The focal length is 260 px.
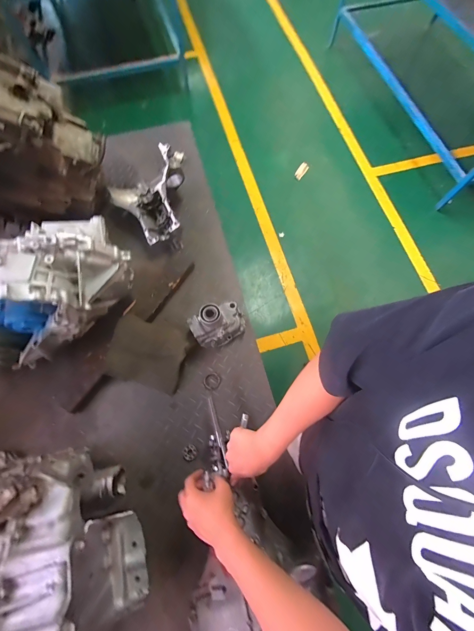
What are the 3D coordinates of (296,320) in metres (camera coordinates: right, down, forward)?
(0.359, 0.033, 1.582)

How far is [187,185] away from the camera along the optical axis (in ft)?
3.48

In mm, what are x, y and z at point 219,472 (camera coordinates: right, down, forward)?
(-40, 363, 602)

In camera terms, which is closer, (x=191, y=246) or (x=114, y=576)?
(x=114, y=576)

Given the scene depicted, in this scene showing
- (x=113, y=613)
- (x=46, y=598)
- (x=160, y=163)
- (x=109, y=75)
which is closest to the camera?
(x=46, y=598)

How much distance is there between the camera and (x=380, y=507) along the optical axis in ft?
0.98

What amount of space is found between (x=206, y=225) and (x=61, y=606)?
1000mm

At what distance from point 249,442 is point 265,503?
353mm

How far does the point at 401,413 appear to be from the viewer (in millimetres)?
274

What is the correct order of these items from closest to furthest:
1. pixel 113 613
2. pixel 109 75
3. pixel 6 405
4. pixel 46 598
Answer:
pixel 46 598, pixel 113 613, pixel 6 405, pixel 109 75

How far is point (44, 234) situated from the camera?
0.62 m

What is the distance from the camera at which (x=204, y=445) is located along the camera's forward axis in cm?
77.9

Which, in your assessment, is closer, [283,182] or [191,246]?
[191,246]

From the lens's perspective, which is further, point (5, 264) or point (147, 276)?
point (147, 276)

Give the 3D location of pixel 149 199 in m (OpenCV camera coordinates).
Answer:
(-0.321, -0.427, 0.956)

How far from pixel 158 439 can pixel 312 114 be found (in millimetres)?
2485

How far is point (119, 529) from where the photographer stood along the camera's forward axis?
1.874 feet

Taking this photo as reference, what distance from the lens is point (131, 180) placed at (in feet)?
3.71

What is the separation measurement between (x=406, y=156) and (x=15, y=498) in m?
2.93

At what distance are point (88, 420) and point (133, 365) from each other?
0.669 feet

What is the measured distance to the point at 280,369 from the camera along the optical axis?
1543mm

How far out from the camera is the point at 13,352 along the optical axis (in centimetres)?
66.2

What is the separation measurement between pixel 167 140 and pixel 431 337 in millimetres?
1242
